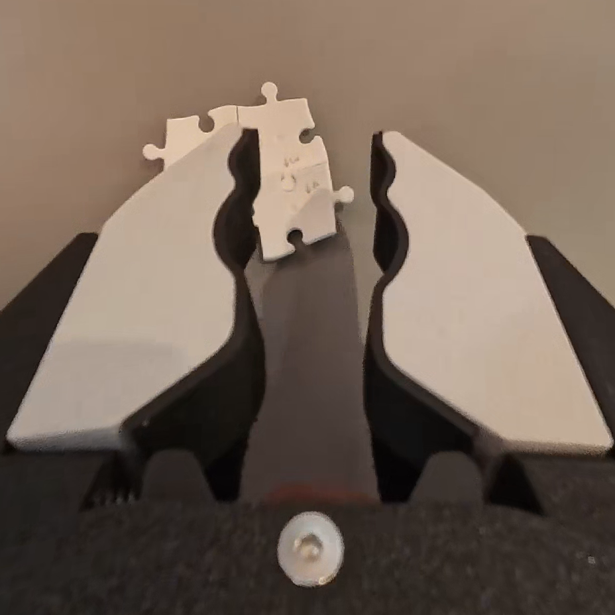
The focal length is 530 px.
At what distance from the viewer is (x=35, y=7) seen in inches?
7.55

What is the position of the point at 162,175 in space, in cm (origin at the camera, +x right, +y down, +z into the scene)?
(-2.9, -2.7, 10.3)

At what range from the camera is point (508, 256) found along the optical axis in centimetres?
8.9

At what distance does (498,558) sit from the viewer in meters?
0.055

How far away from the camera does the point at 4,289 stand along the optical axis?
7.04 inches

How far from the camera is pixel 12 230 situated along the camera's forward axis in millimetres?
181

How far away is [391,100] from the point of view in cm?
18.1

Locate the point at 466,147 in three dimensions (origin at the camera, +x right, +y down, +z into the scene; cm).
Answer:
(5.6, -5.7, 17.8)

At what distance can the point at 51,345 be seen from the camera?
3.00 inches

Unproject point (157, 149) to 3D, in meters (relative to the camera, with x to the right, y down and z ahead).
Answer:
(-0.052, -0.056, 0.178)

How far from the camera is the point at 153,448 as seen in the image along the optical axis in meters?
0.070

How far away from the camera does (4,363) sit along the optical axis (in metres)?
0.074
